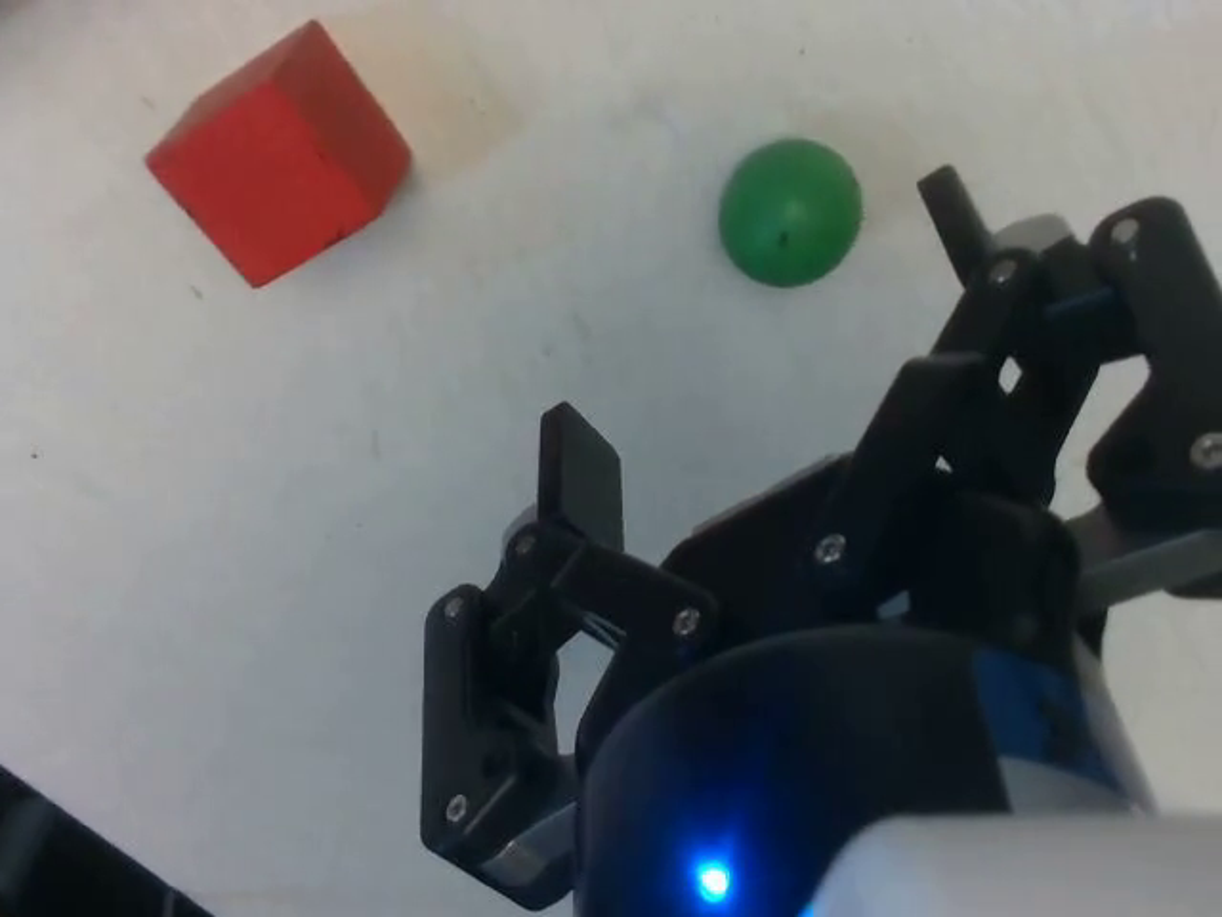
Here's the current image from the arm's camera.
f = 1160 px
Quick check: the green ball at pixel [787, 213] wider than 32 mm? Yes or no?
Yes
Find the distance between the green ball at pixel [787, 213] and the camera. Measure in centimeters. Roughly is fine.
34
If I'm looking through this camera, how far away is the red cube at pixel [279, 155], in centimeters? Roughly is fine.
33
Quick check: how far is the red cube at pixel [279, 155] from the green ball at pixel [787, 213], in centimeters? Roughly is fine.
15
